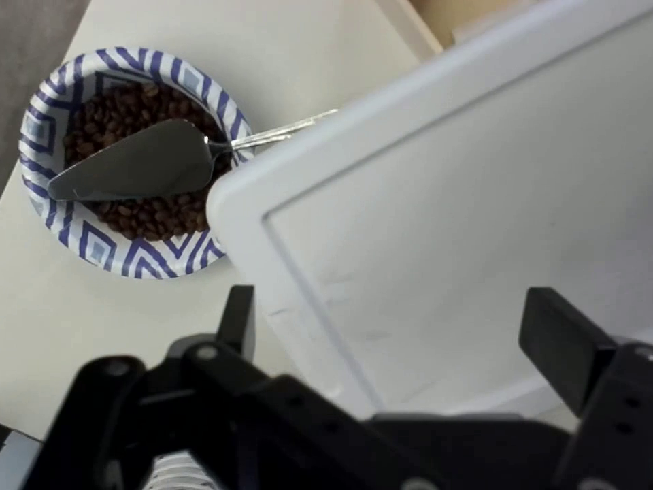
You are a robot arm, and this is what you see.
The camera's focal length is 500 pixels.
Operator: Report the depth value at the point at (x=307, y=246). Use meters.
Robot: 0.240 m
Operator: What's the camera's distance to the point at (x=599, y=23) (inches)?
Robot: 8.3 in
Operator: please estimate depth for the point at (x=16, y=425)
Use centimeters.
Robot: 42.9 cm
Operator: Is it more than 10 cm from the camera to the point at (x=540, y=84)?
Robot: Yep
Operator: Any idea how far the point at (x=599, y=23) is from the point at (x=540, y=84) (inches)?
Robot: 1.2 in
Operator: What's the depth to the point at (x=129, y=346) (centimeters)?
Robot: 40.5 cm
